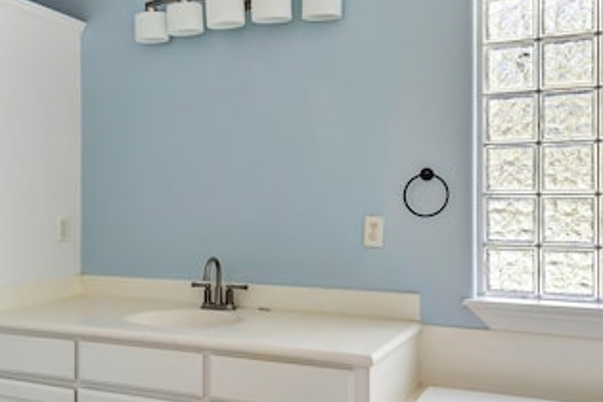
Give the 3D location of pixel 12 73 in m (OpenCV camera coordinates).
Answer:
(-1.19, -0.53, 2.56)

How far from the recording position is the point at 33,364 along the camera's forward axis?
226 cm

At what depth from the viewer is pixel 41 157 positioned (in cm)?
270

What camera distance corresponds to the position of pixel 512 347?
6.76 feet

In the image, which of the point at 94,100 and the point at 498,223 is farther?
the point at 94,100

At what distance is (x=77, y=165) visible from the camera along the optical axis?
2875 millimetres

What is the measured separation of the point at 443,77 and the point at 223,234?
3.63 feet

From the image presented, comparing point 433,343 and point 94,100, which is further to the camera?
point 94,100

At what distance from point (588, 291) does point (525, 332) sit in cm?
26

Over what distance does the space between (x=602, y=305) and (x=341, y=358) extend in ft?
2.95

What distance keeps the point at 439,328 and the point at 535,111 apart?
2.76ft

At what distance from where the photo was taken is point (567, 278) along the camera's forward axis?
2081mm

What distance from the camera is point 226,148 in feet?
8.40

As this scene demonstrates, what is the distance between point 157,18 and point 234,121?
21.9 inches

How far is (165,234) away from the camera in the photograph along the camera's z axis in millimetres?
2702

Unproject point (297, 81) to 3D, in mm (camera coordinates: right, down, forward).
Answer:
(-12, -478, 2403)

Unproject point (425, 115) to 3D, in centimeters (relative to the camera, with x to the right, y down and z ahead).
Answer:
(45, -31, 218)

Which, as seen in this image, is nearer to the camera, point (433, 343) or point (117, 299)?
point (433, 343)

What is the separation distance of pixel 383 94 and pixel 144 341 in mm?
1202

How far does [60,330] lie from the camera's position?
218 centimetres

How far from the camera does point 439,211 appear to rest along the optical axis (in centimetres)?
217
